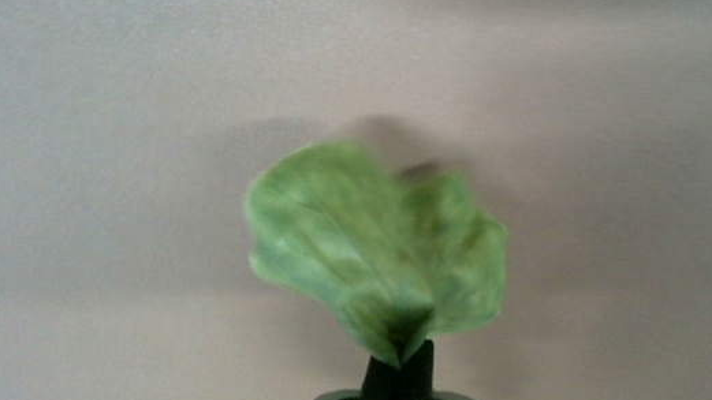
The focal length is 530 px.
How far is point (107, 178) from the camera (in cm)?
18.8
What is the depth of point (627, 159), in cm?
17.7
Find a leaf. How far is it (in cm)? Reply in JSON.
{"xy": [379, 254], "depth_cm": 16.3}
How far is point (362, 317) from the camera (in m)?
0.161
